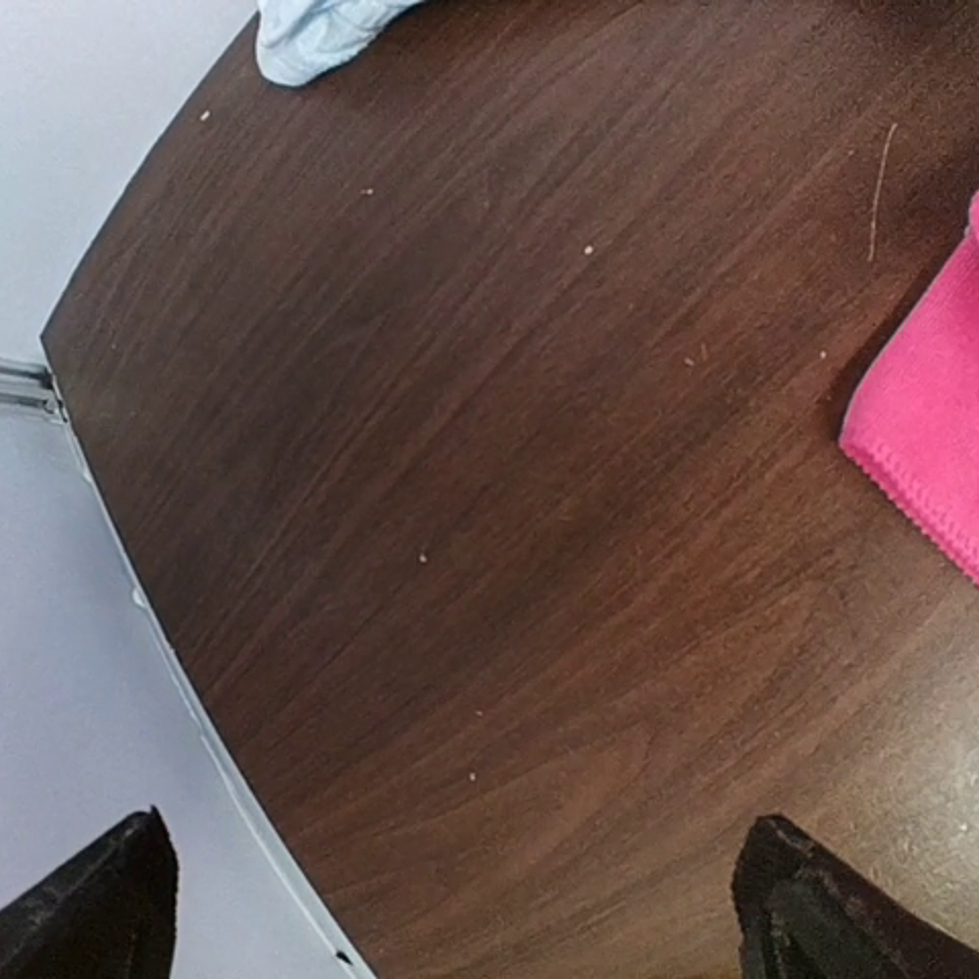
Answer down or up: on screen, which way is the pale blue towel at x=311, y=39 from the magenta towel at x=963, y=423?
up

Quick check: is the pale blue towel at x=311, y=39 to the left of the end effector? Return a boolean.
True

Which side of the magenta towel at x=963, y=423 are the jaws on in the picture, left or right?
left

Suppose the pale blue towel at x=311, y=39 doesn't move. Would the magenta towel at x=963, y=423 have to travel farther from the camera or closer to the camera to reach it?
farther

